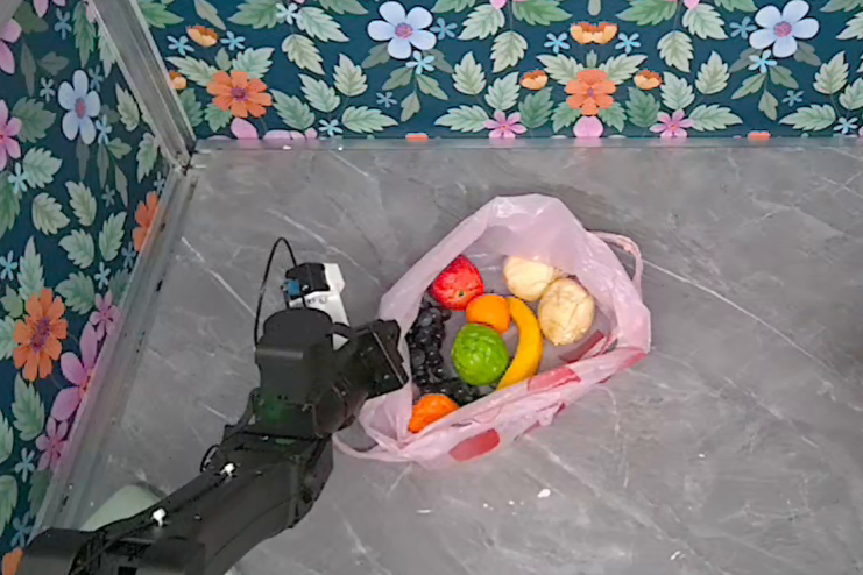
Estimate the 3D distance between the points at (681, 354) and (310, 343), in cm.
47.6
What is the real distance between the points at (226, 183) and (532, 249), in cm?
48.3
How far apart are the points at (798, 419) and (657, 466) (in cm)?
17.4
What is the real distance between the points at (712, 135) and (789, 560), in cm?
61.9
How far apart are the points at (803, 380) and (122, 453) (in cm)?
77.4
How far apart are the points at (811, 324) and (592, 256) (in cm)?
30.9
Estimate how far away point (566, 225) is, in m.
0.958
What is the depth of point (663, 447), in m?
0.947
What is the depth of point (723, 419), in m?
0.961
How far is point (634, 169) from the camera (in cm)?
121.8
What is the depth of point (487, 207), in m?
0.974
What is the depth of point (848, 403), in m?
0.981
